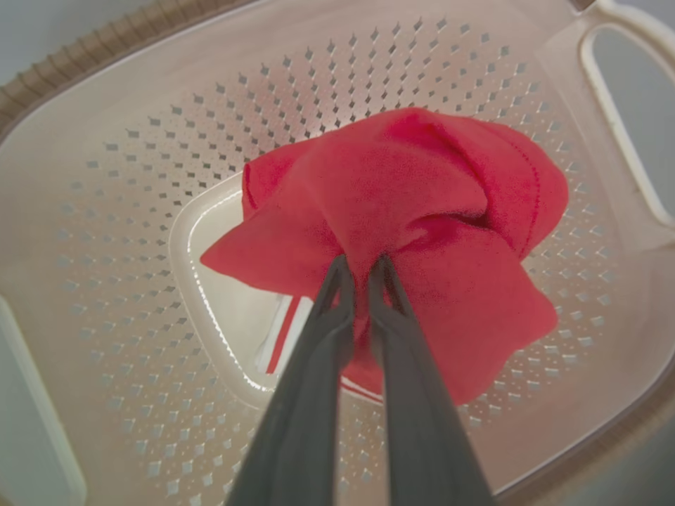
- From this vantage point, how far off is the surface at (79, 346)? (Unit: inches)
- 6.6in
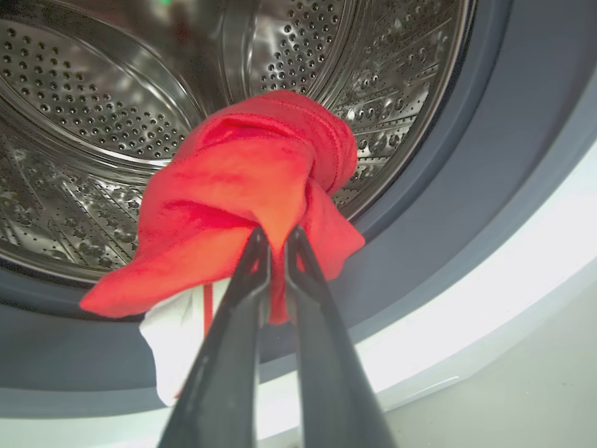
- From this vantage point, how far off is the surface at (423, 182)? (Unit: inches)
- 9.5in
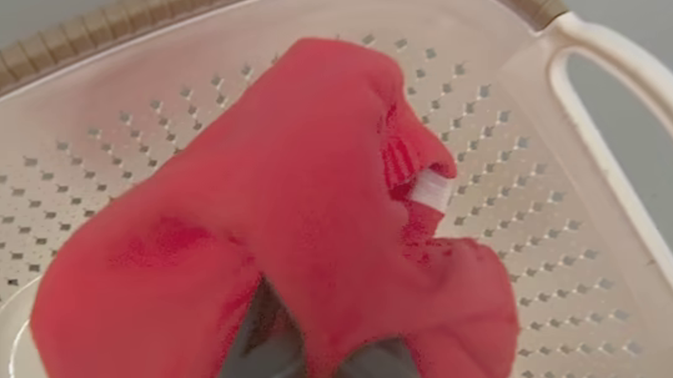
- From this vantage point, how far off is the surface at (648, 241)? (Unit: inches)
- 9.0in
